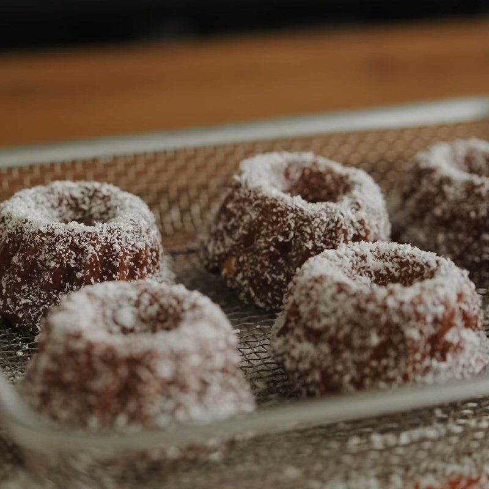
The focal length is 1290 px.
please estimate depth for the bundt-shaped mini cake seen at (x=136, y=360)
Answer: It's 15.9 inches away.
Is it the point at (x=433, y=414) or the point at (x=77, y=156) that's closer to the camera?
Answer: I'd say the point at (x=433, y=414).
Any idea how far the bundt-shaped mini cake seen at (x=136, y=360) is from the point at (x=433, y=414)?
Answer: Straight line: 4.3 inches.
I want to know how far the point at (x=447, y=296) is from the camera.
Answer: About 17.4 inches.
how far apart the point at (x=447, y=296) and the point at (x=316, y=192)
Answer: About 4.8 inches.
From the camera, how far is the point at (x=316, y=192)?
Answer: I'd say 21.7 inches.
